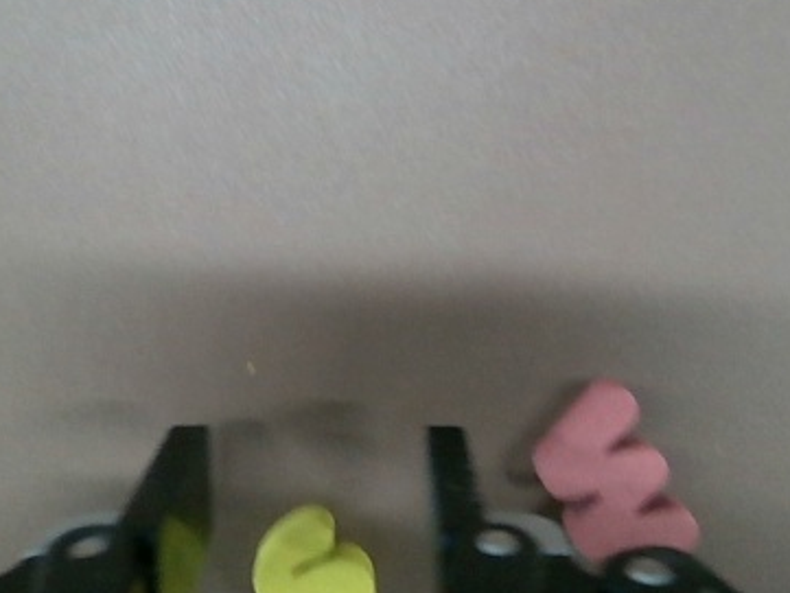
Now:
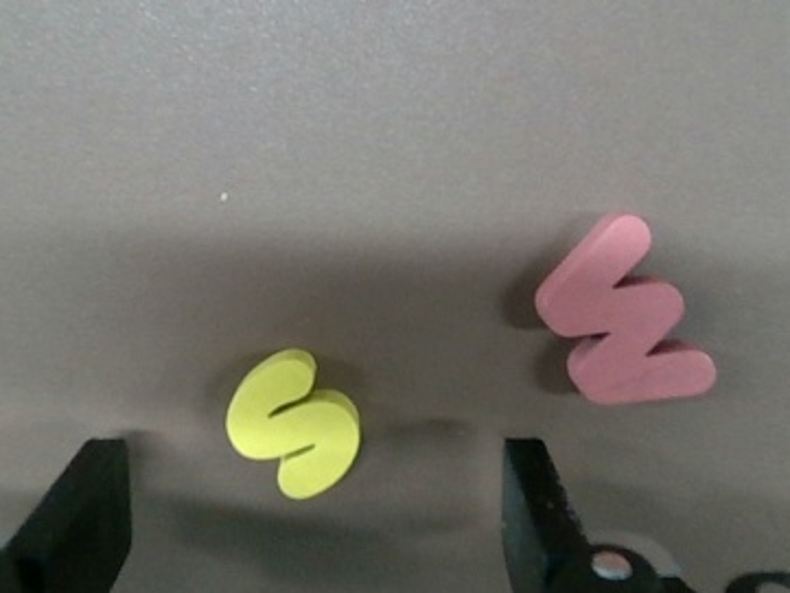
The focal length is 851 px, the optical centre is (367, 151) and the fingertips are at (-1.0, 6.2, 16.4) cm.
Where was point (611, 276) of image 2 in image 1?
[602, 444]
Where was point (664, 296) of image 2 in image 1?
[650, 462]
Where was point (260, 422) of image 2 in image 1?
[284, 581]
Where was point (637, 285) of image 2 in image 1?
[626, 451]
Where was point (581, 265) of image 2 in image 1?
[575, 433]
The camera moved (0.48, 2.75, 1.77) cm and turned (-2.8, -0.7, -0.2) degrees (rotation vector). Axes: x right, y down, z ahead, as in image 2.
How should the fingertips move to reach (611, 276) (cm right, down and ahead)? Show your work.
Same point in image 1: (602, 444)
Lens distortion: small
Corrected for the turn = (602, 444) rotated by (2.8, 0.7, 0.2) degrees = (609, 400)
Disparity in y = 400 - 276 = 124 px
Pixels from centre = 400 - 151 = 249 px
Depth = (focal length * move down - pixels from centre * move ahead) / disparity = (851 * 2.75 - 249 * 1.77) / 124 = (2340.25 - 440.73) / 124 = 1899.52 / 124 = 15.3 cm
Right of the camera = (x - centre x) * depth / focal length = (611 - 367) * 15.3 / 851 = 4.4 cm
Down from the camera = (y - centre y) * depth / focal length = (276 - 151) * 15.3 / 851 = 2.2 cm
From the fingertips = (right, down, depth) - fingertips = (4.4, 2.2, 15.3) - (-1.0, 6.2, 16.4) = (5.4, -4.0, -1.1) cm
Between the fingers? no
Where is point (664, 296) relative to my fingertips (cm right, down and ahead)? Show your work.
Same point in image 1: (650, 462)
Lens distortion: small
Corrected for the turn = (650, 462) rotated by (2.8, 0.7, 0.2) degrees = (656, 418)
Disparity in y = 418 - 296 = 122 px
Pixels from centre = 418 - 151 = 267 px
Depth = (focal length * move down - pixels from centre * move ahead) / disparity = (851 * 2.75 - 267 * 1.77) / 122 = (2340.25 - 472.59) / 122 = 1867.66 / 122 = 15.3 cm
Right of the camera = (x - centre x) * depth / focal length = (664 - 367) * 15.3 / 851 = 5.3 cm
Down from the camera = (y - centre y) * depth / focal length = (296 - 151) * 15.3 / 851 = 2.6 cm
From the fingertips = (right, down, depth) - fingertips = (5.3, 2.6, 15.3) - (-1.0, 6.2, 16.4) = (6.3, -3.6, -1.1) cm
Between the fingers? no
